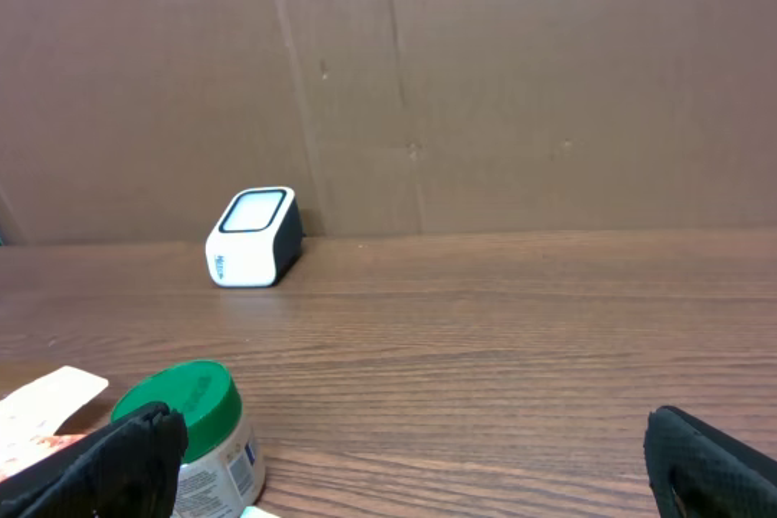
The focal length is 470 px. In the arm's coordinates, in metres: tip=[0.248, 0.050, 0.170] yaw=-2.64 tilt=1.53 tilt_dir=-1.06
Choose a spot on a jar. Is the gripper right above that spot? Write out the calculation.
Jar: pixel (220, 475)
Going straight down, the gripper lands: below the image
Gap right in the image ≈ -0.133 m
Gap up in the image ≈ 0.108 m
Image right, in the arm's axes = (cos(yaw), sin(yaw)) = (cos(-2.64), sin(-2.64)) = (-0.877, -0.481)
Image up, in the arm's axes = (-sin(yaw), cos(yaw)) = (0.481, -0.877)
Move = gap right * image right + gap up * image up = -0.133 * (-0.877, -0.481) + 0.108 * (0.481, -0.877) = (0.169, -0.031) m
Goal = tip + move = (0.248, 0.050) + (0.169, -0.031) = (0.417, 0.019) m
Distance to move = sqrt(0.169^2 + (-0.031)^2) = 0.172 m
Lined up (within 0.02 m)? 0.172 >= 0.02, so no
